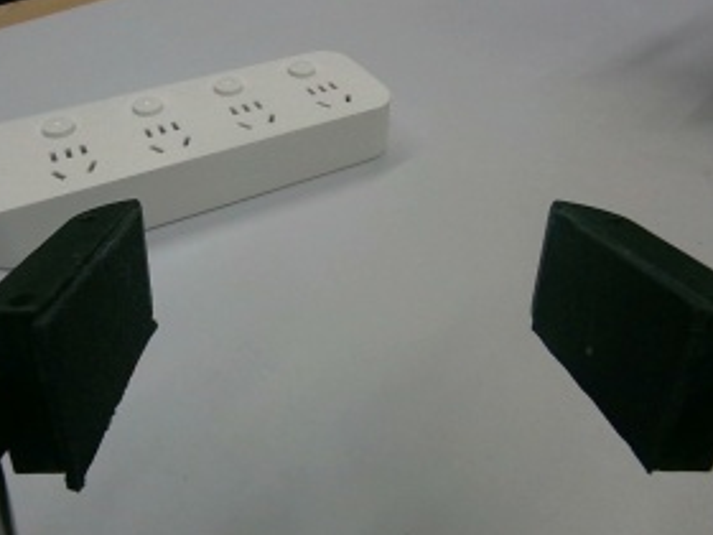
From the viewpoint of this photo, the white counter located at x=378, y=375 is 20 centimetres away.
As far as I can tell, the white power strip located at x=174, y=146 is 24 centimetres from the camera.
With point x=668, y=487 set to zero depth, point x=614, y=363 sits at -9 centimetres.
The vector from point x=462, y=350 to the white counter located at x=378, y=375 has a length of 3 centimetres.
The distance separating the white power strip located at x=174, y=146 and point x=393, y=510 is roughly 17 centimetres.
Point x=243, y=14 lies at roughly 42 centimetres from the camera.
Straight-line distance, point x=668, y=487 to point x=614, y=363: 12 centimetres.
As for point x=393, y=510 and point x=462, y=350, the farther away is point x=462, y=350.
